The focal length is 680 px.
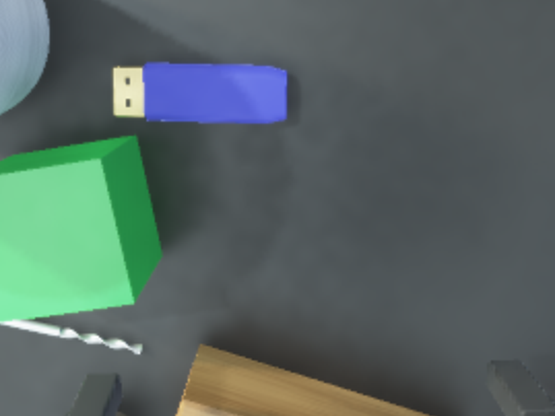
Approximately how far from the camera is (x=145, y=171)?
0.21 m

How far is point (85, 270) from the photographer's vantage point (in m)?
0.18

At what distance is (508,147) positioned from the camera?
0.21 m

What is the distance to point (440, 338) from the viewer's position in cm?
22.2

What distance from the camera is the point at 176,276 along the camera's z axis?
21.9 centimetres

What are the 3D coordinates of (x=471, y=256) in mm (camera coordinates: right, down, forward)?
(61, 15, 215)

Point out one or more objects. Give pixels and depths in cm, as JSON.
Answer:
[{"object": "plug", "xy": [201, 93], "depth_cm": 19.6}]

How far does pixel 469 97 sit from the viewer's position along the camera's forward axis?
0.664ft

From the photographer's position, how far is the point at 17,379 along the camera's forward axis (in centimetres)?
23.0

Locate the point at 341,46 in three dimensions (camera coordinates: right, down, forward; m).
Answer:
(0.019, -0.047, 0.200)

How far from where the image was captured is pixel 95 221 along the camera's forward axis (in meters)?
0.17
